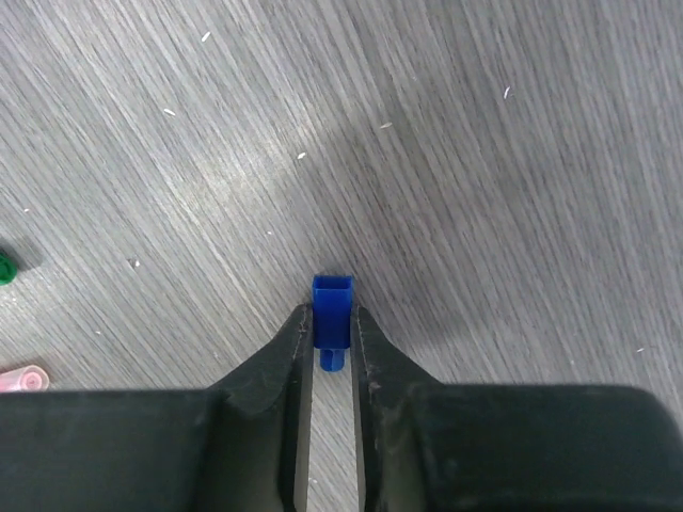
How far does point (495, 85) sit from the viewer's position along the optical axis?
12.0cm

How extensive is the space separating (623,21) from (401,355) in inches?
4.25

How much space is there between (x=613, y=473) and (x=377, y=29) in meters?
0.118

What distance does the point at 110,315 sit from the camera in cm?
15.6

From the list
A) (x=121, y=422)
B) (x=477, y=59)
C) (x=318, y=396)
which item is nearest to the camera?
(x=121, y=422)

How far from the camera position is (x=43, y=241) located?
146 millimetres

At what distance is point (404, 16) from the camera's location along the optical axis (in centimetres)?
11.4

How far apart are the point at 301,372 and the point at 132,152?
0.091m

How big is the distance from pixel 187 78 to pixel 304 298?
0.079 m

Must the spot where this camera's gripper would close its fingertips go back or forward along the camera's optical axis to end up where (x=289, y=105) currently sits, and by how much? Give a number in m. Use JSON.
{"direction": "back", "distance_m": 0.025}

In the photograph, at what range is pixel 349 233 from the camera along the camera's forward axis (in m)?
0.139

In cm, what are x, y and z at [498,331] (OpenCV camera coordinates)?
(5.8, 2.5, 15.0)

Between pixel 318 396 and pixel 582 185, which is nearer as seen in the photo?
pixel 582 185

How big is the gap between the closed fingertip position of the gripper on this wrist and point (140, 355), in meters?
0.077

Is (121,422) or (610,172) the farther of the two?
(610,172)

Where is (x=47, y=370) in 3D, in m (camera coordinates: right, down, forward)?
(-0.116, 0.044, 0.167)

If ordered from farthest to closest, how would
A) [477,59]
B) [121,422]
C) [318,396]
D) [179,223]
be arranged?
[318,396]
[179,223]
[477,59]
[121,422]

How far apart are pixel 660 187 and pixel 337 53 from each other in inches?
4.18

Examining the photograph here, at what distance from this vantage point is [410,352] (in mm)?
155

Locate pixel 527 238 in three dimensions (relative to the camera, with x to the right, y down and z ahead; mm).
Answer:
(63, -7, 136)

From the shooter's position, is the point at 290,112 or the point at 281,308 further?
the point at 281,308

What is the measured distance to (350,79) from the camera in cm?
12.1

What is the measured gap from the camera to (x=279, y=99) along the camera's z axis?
0.124 m

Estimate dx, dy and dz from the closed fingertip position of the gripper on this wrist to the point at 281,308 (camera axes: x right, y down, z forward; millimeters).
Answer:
(-17, -1, 1)

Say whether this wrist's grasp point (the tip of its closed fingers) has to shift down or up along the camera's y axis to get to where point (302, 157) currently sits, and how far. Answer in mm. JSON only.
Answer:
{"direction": "up", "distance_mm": 50}

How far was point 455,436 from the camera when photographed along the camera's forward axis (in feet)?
0.105

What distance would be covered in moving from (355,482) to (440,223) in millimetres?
121
